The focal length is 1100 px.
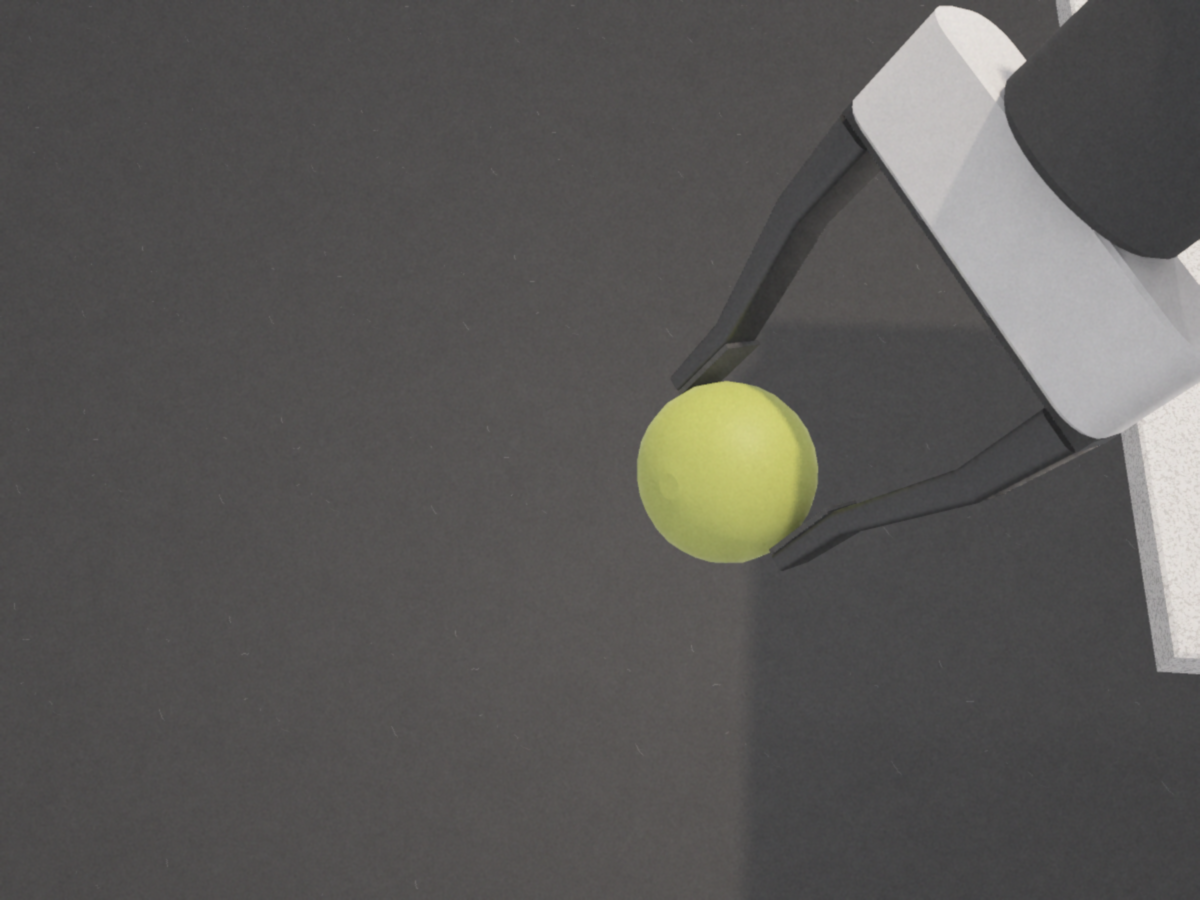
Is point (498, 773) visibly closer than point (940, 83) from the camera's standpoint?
No

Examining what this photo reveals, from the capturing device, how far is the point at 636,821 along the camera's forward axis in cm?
133.9

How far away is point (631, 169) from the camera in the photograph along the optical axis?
1.836m

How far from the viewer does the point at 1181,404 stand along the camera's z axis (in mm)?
608

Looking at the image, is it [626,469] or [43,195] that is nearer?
[626,469]

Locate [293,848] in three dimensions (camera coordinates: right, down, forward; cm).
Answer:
(-37.7, 49.0, 135.5)

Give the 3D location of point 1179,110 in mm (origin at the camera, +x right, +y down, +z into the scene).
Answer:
(129, -75, 245)

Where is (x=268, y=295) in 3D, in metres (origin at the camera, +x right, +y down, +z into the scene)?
(-0.532, -0.248, 1.768)

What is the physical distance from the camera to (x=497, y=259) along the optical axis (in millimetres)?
1767

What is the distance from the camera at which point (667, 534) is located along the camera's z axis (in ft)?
1.257

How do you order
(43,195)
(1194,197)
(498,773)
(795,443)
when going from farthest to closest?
(43,195) → (498,773) → (795,443) → (1194,197)

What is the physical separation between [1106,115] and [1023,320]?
0.056m

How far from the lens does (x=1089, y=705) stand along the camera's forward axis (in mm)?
1363

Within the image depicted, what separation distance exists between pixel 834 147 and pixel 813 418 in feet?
4.187

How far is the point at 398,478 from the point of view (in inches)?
62.62

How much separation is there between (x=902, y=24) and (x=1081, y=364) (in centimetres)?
186.6

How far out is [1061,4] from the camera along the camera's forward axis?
2.575 ft

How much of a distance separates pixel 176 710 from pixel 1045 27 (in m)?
1.776

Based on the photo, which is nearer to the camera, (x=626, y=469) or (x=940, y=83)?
(x=940, y=83)

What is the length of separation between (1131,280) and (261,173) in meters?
1.829

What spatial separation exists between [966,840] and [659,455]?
1112 mm

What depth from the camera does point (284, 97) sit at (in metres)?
1.980

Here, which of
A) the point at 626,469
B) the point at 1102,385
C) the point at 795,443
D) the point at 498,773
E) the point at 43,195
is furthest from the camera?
the point at 43,195
